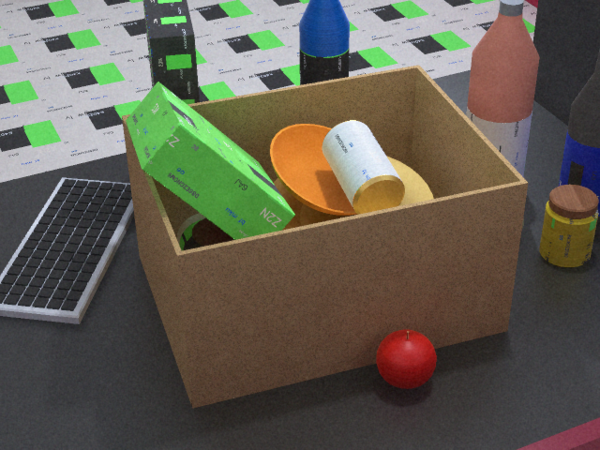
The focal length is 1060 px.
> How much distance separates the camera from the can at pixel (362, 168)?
1.25m.
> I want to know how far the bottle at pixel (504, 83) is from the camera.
1.37m.
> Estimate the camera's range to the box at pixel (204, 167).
1.12m.
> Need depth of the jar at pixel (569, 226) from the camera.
1.36m.
